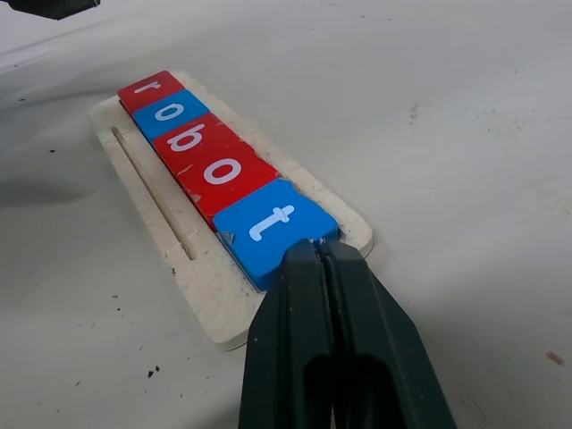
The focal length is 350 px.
Q: From where this photo was taken, how far away is the spot at pixel (146, 374)?
A: Approximately 94mm.
Q: I'd like the distance from the camera to the spot at pixel (511, 397).
A: Approximately 77mm.
Q: Report the depth value at the spot at pixel (112, 23).
A: Approximately 301mm.
Q: is the spot at pixel (420, 110) behind the spot at pixel (114, 300) depth-wise
Write 1 for yes and 0 for no.
A: 1
Q: What's the depth of the spot at pixel (316, 215) in this frame?
A: Approximately 114mm.
Q: depth from camera for the spot at pixel (391, 98)
A: Approximately 157mm.
